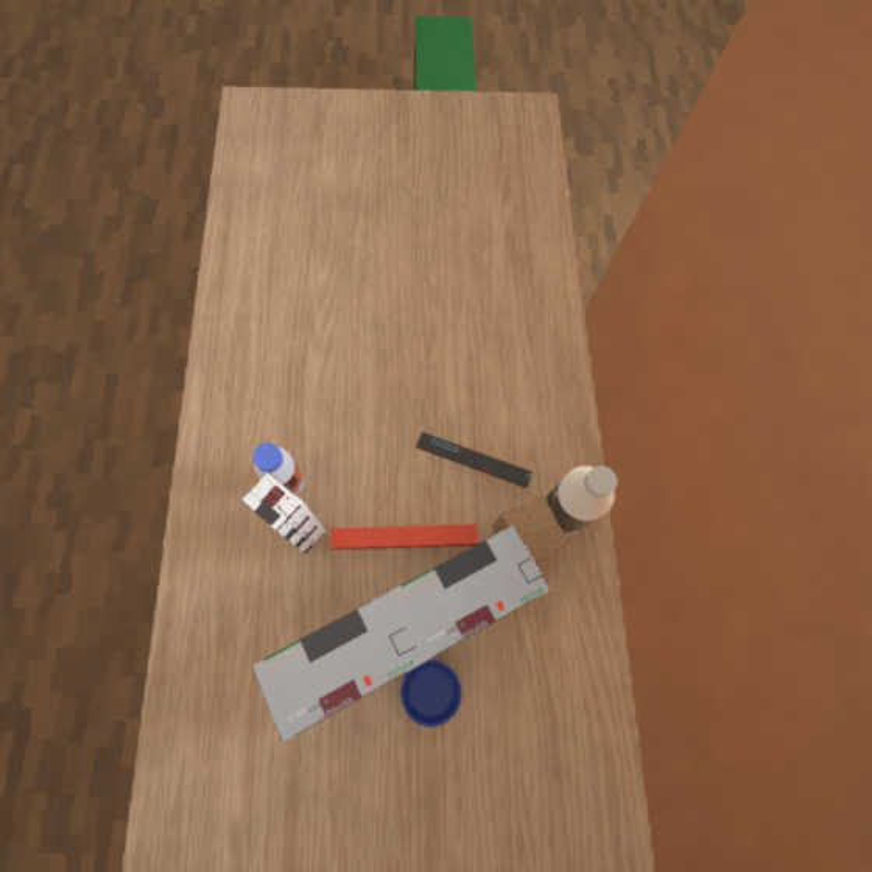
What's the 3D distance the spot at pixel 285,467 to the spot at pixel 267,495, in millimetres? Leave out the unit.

90

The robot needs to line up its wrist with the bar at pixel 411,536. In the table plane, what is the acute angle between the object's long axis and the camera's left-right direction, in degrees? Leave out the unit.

2

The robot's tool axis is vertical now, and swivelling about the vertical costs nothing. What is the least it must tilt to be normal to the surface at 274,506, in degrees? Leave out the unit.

0

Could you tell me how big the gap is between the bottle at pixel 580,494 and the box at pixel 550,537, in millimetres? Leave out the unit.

9

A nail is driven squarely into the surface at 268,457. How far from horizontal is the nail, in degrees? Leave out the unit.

89

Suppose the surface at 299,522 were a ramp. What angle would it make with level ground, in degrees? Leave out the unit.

90

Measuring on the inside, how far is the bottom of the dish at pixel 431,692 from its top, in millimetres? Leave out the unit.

9

